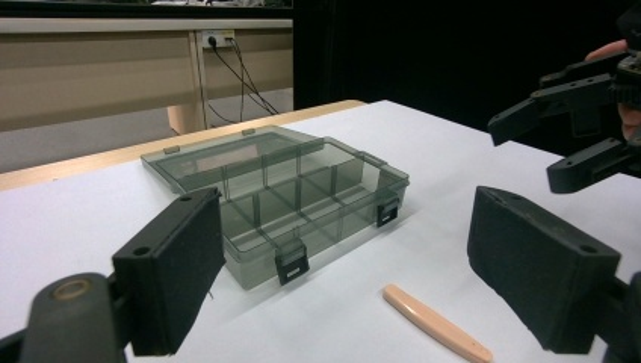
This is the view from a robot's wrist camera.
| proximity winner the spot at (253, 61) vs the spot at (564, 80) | the spot at (564, 80) |
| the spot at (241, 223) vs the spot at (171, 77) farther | the spot at (171, 77) |
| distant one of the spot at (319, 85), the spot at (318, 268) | the spot at (319, 85) |
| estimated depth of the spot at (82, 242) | 29 cm |
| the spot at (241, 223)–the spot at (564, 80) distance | 29 cm |
